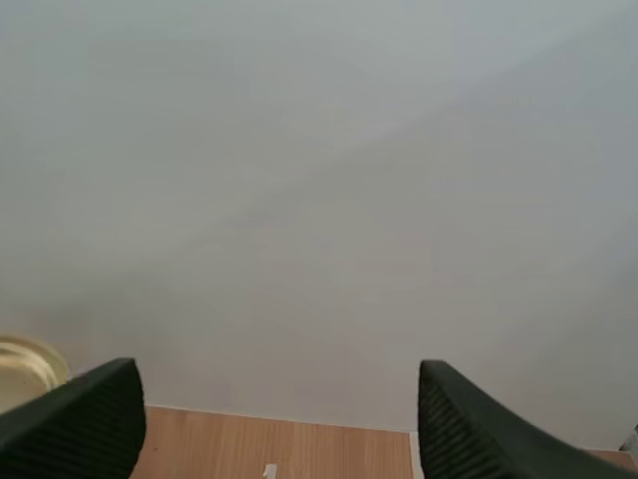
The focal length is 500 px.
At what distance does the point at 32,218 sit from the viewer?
444 millimetres

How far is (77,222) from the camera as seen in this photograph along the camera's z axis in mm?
443

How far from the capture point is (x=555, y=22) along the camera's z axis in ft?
1.070

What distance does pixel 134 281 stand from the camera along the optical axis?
47.9cm

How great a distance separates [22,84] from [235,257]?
0.691 ft

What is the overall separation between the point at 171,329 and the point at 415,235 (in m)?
0.266

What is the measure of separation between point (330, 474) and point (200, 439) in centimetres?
14.9

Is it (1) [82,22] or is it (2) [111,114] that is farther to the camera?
(2) [111,114]

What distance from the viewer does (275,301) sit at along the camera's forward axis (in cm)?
48.3

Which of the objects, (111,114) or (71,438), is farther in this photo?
(111,114)

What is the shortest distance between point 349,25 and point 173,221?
220mm

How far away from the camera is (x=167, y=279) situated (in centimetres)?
47.5

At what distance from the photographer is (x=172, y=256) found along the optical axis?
459mm

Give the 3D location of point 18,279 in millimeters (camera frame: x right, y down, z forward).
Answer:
(-290, 39, 487)

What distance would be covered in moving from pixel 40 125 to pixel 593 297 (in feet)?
1.646

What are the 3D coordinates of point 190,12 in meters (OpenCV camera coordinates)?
(-0.086, -0.152, 0.337)

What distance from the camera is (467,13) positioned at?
0.327m

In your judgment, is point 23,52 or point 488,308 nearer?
point 23,52

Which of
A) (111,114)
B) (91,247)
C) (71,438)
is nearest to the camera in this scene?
(71,438)

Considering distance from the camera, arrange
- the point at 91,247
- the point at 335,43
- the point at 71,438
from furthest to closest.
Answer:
the point at 91,247, the point at 335,43, the point at 71,438

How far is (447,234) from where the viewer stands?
1.402 feet

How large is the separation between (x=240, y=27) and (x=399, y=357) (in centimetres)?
35.1

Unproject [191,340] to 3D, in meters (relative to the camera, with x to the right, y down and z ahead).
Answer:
(-0.132, 0.106, 0.521)
